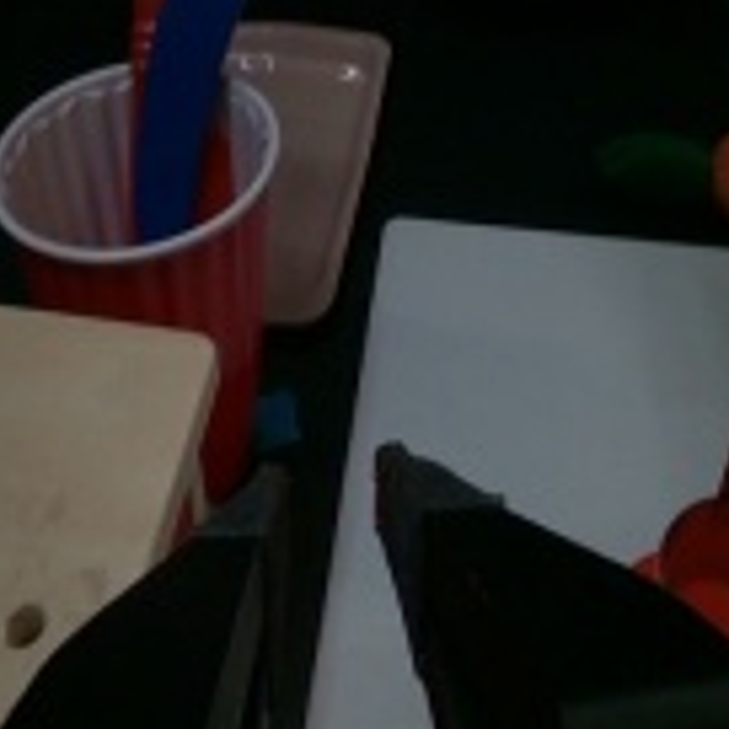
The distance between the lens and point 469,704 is 11.6 centimetres.
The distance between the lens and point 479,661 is 9.8 centimetres.
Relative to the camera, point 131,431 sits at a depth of 20.1 centimetres.
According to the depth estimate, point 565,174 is 43.9 centimetres from the camera.
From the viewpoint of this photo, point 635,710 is 7.4 centimetres away.
